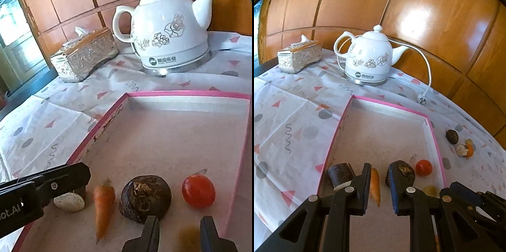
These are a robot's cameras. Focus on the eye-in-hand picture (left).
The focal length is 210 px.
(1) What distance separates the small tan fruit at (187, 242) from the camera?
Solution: Roughly 0.146 m
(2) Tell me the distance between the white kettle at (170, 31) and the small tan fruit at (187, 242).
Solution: Roughly 0.334 m
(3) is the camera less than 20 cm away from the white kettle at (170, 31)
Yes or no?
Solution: No
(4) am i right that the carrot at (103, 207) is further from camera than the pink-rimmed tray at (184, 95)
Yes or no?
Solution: No
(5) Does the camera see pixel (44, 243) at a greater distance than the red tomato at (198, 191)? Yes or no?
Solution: Yes
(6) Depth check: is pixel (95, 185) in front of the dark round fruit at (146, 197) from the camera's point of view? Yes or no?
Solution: No
